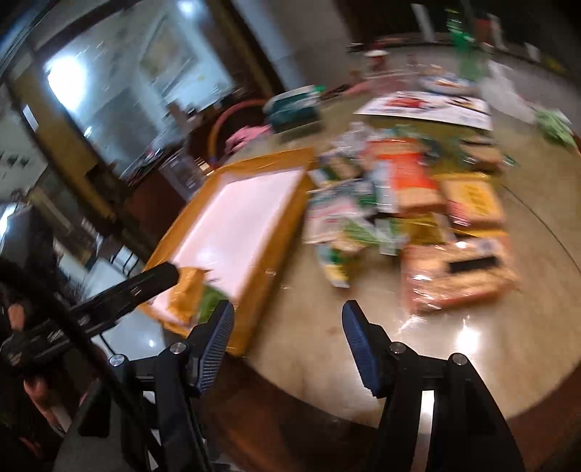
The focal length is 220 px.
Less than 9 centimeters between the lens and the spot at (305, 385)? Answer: Nope
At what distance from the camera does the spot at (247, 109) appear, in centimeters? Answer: Its depth is about 141.9 centimeters.
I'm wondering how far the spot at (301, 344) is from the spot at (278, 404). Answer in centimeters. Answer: I get 7.2 centimeters.
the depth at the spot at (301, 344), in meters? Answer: The depth is 0.224 meters.
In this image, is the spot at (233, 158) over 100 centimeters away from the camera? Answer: Nope
